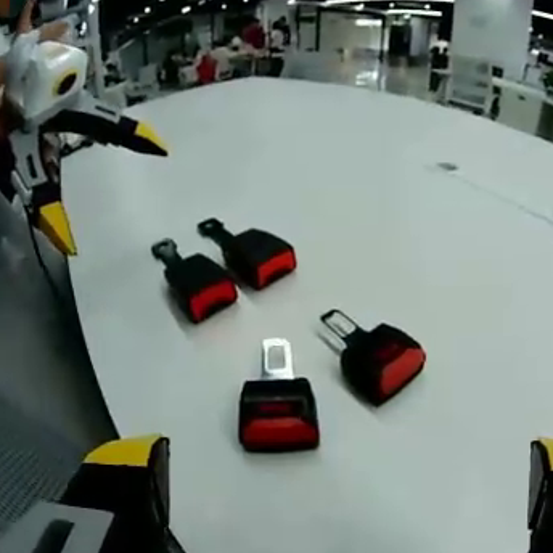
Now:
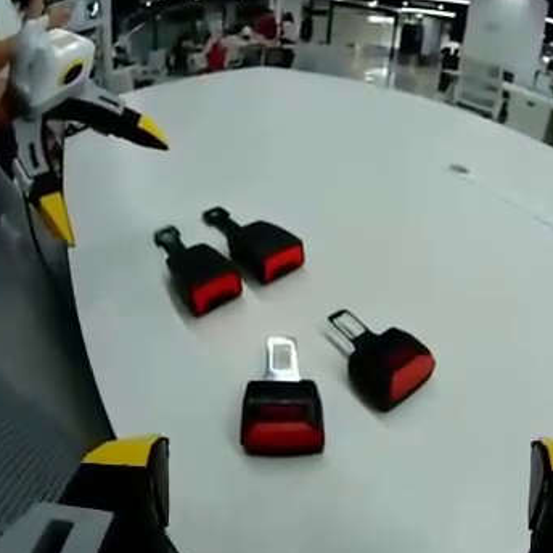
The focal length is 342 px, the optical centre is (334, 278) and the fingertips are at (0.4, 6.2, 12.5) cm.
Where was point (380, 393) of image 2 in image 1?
[372, 387]
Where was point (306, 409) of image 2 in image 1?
[299, 405]
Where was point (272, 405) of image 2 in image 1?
[267, 403]
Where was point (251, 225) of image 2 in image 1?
[244, 234]
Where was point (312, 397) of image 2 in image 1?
[306, 394]
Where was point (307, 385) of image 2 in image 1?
[301, 382]
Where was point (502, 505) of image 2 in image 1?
[499, 498]
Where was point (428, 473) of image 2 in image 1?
[422, 465]
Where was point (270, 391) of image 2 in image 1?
[265, 390]
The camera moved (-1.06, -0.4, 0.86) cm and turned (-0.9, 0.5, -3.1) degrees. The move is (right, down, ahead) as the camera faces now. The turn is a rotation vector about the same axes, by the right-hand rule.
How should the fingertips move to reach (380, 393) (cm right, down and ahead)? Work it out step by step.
Same point in image 1: (372, 387)
Lens distortion: small
Without the rotation = (372, 387) rotated by (0.9, -0.5, 3.1) degrees = (363, 383)
Parallax in x = 363 - 380 = -17 px
Pixels from centre = 363 - 334 = 29 px
Depth = (focal length × move right - pixels from centre × move ahead) / parallax = (342 × (-1.06) - 29 × 0.86) / (-17) = (-362.52 - 24.94) / (-17) = -387.46 / (-17) = 22.8 cm
Right of the camera ≈ 3.2 cm
Down from the camera ≈ 8.0 cm
From the fingertips = (right, down, depth) - fingertips = (3.2, 8.0, 22.8) - (0.4, 6.2, 12.5) = (2.8, 1.8, 10.3) cm
Between the fingers? no
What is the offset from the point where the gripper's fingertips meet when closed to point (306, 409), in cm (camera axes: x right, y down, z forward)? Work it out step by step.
Same point in image 1: (299, 405)
Lens distortion: small
Without the rotation = (299, 405) rotated by (0.9, -0.5, 3.1) degrees = (290, 397)
Parallax in x = 290 - 306 = -16 px
Pixels from centre = 290 - 334 = -44 px
Depth = (focal length × move right - pixels from centre × move ahead) / parallax = (342 × (-1.06) - (-44) × 0.86) / (-16) = (-362.52 - (-37.84)) / (-16) = -324.68 / (-16) = 20.3 cm
Right of the camera ≈ -1.8 cm
Down from the camera ≈ 8.2 cm
From the fingertips = (right, down, depth) - fingertips = (-1.8, 8.2, 20.3) - (0.4, 6.2, 12.5) = (-2.2, 2.0, 7.8) cm
Between the fingers? no
